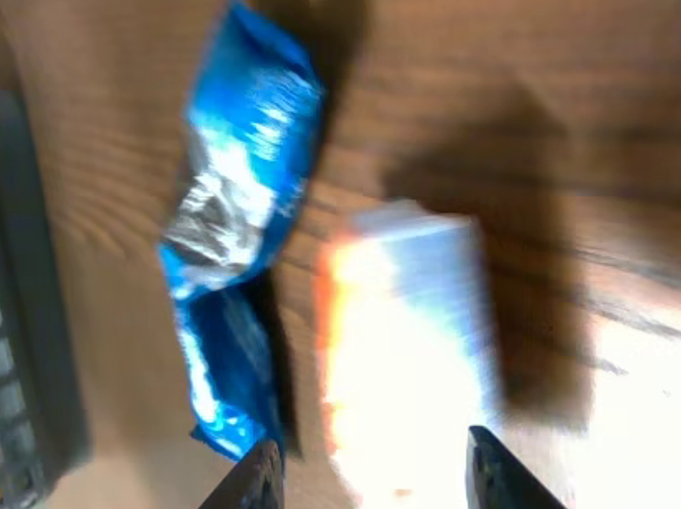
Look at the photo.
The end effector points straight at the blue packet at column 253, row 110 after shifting 3 cm to the left and 5 cm up.
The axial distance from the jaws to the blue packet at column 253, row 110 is 9 cm.
